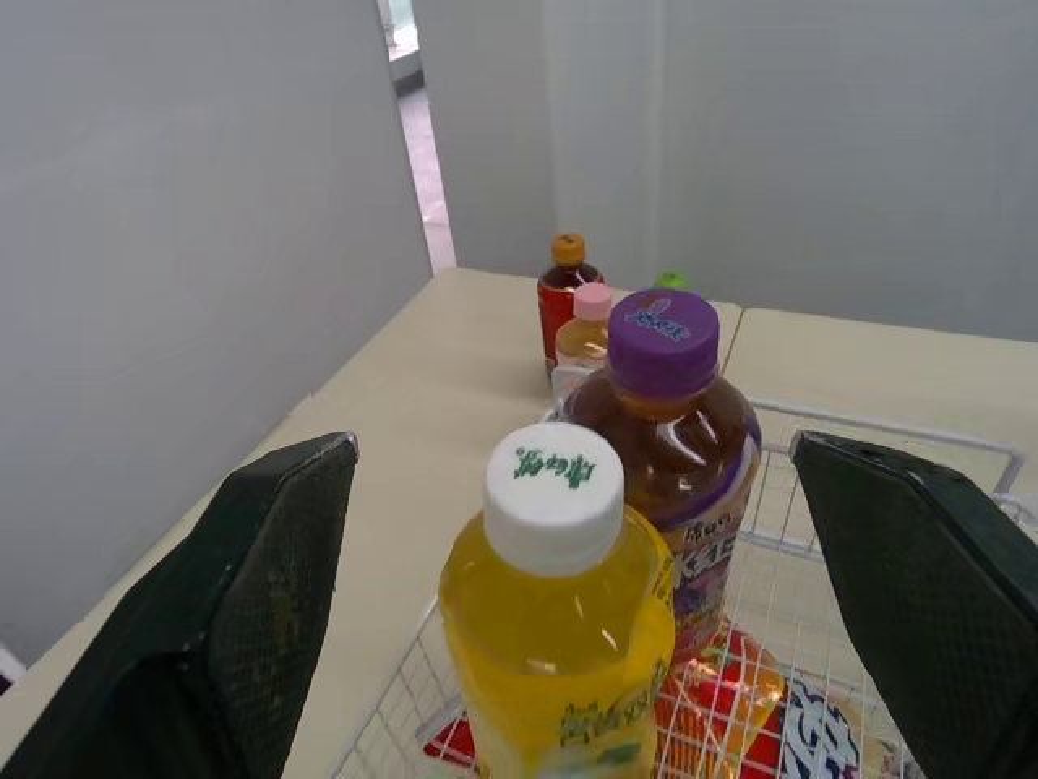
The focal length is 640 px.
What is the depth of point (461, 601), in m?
0.150
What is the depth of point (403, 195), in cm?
104.4
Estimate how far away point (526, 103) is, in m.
0.854
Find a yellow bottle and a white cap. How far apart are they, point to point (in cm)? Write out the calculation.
Yellow bottle: pixel (557, 576), depth ~ 13.8 cm
White cap: pixel (553, 482), depth ~ 13.0 cm
Offset in the image plane ~ 2.1 cm
Depth offset = 13.8 - 13.0 = 0.8 cm
Total distance = sqrt(offset in the image plane**2 + depth offset**2) = sqrt(2.1**2 + 0.8**2) = 2.2 cm
